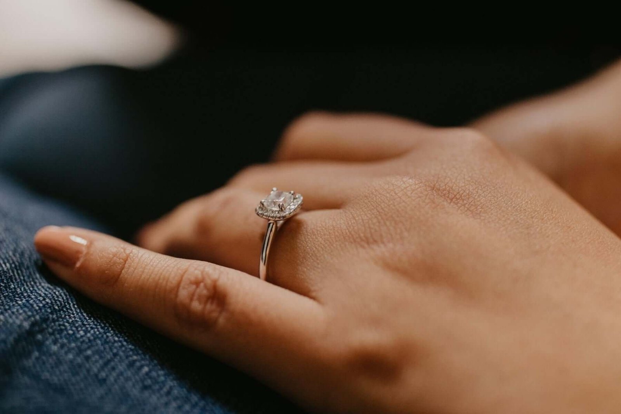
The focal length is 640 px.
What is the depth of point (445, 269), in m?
0.114
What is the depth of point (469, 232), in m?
0.118
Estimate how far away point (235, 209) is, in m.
0.140
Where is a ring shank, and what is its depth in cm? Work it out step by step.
Position in the image: (266, 248)
Edges: (261, 279), (272, 220)
Apparent span = √((272 - 261)² + (279 - 220)²) = 60 px
Actual span ≈ 1.2 cm
Depth = focal length · actual span / apparent span = 640 · 1.2 / 60 = 12.8 cm
